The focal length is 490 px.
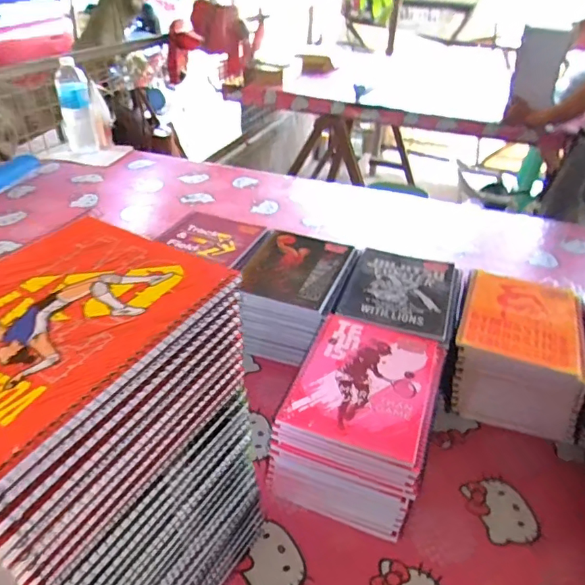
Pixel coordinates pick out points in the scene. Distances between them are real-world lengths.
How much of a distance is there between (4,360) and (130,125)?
156.5cm

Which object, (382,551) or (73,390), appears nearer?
(73,390)

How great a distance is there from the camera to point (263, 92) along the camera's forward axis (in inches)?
83.18

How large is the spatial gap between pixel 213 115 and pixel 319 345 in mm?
1840

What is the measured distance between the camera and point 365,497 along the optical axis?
52.5 centimetres

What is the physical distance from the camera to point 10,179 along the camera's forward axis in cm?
124.3

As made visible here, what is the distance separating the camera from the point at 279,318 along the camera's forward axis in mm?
703

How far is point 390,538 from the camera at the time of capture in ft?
1.76

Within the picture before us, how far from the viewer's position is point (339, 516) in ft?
1.80

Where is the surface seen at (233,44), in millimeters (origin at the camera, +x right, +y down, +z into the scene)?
(-210, -882, 1743)

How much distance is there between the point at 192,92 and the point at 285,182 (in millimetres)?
889

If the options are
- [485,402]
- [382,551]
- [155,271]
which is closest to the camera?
[155,271]

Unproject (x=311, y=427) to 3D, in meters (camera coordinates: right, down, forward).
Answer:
(0.020, 0.142, 0.515)

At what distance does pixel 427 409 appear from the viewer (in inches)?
21.21

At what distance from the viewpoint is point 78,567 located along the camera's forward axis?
0.923 feet

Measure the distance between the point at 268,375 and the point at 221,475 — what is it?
12.90 inches

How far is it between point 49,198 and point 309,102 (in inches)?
50.73

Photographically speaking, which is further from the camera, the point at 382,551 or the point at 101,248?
the point at 382,551

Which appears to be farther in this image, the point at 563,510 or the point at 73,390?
the point at 563,510

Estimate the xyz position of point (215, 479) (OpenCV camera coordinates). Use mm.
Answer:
(-63, 152, 398)

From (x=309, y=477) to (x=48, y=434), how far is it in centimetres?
36.6

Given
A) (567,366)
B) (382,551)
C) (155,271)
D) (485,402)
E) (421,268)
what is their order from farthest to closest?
(421,268), (485,402), (567,366), (382,551), (155,271)

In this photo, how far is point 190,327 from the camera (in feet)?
0.98
